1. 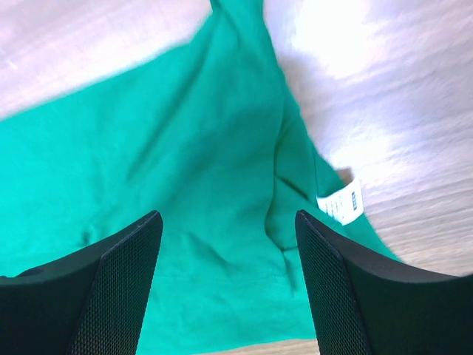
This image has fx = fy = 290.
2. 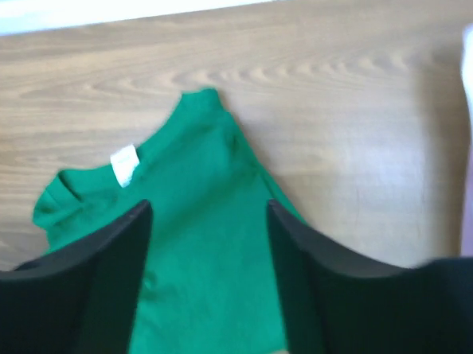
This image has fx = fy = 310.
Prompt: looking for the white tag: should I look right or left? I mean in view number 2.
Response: left

